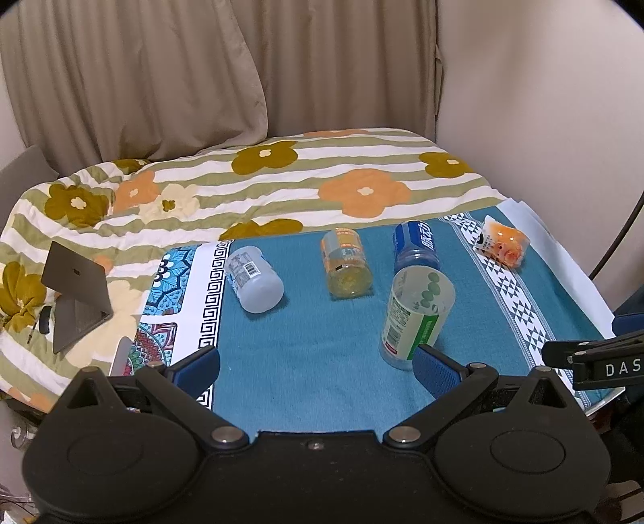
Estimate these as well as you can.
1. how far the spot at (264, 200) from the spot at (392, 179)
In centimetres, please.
43.0 cm
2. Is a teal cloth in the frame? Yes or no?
yes
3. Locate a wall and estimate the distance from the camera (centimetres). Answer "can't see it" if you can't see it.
(543, 100), 63.7 cm
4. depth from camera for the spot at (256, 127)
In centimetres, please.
119.7 cm
